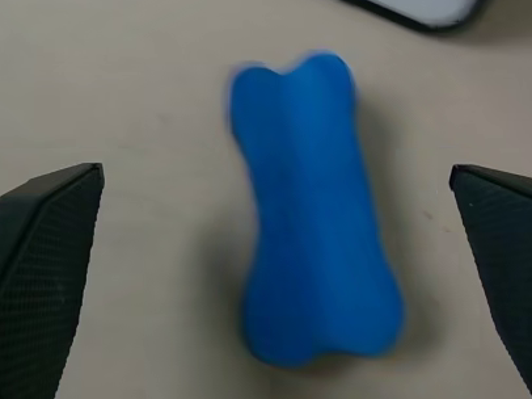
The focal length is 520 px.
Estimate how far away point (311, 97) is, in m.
0.137
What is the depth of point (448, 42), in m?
0.163
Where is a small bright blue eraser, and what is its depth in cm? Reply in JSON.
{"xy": [323, 292], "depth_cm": 11.5}
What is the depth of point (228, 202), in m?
0.142
